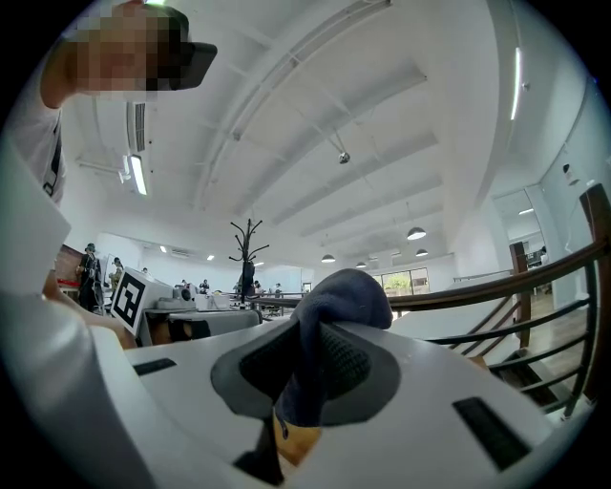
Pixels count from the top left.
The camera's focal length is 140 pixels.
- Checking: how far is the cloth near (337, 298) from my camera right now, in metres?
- Depth: 0.10 metres.
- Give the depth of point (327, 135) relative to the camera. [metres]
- 2.59 metres, roughly.
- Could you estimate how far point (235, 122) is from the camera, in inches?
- Depth: 79 inches.
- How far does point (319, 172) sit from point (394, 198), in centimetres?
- roughly 289 centimetres
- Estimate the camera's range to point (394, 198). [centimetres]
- 455 centimetres or so.
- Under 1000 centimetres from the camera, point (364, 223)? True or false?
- True
